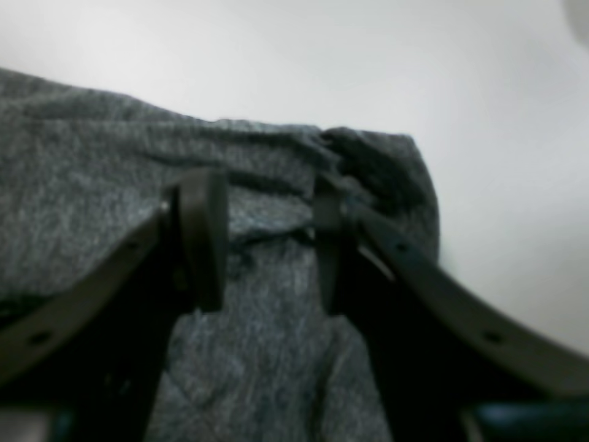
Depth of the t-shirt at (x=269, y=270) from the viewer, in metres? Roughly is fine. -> About 0.14 m.
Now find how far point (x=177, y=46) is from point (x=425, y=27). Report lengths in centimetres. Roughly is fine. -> My estimate is 14 cm.
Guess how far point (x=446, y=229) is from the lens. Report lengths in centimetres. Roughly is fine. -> Depth: 17 cm.
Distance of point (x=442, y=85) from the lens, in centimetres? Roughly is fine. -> Close to 19 cm.
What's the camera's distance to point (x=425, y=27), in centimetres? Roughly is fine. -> 19 cm or so.
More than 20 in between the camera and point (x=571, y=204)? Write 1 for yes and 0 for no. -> 0
